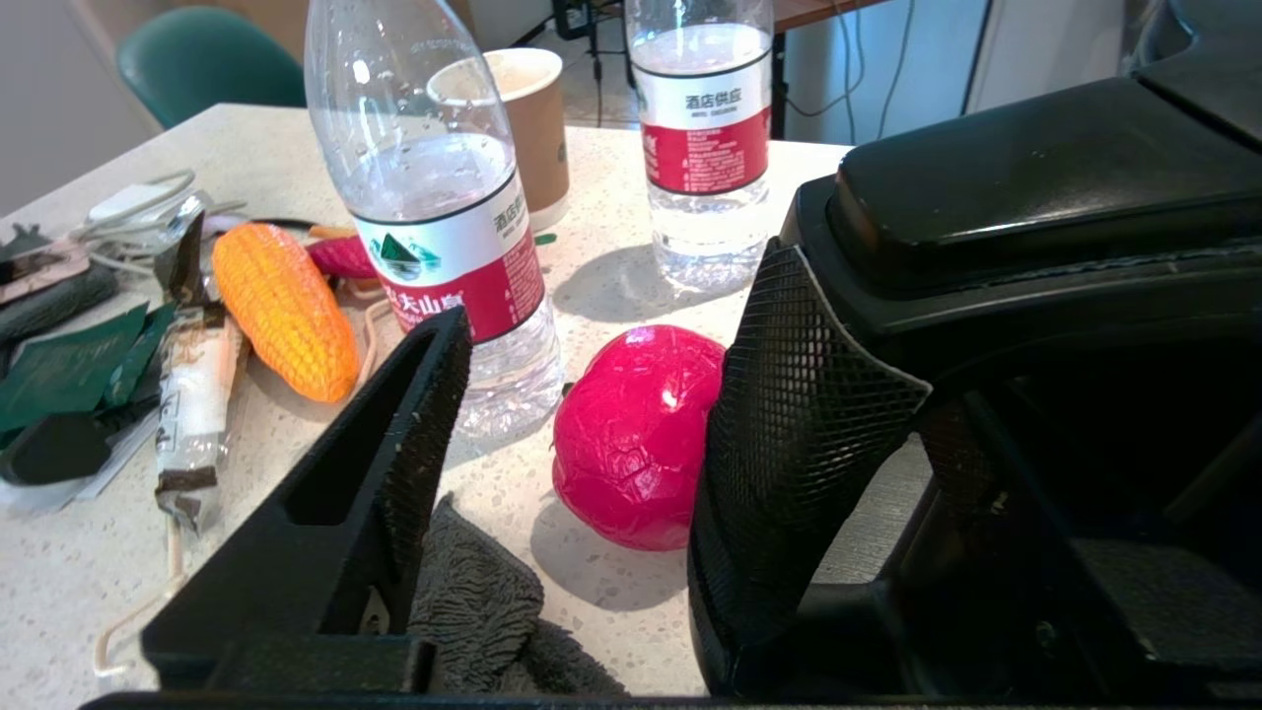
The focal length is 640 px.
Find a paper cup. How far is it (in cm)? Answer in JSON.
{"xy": [524, 65], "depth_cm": 38.8}
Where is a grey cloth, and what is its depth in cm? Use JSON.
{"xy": [510, 654], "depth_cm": 20.2}
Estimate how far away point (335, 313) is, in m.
0.329
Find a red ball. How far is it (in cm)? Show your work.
Location: (633, 412)
Edges: (608, 539), (654, 325)
Size in pixels = sqrt((654 - 608)**2 + (539 - 325)**2) = 219 px
Physical size ~ 7.7 cm
Distance = focal length * physical size / size in pixels = 640 * 7.7 / 219 = 22.5 cm
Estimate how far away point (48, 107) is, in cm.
135.0
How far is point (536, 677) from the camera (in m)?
0.199
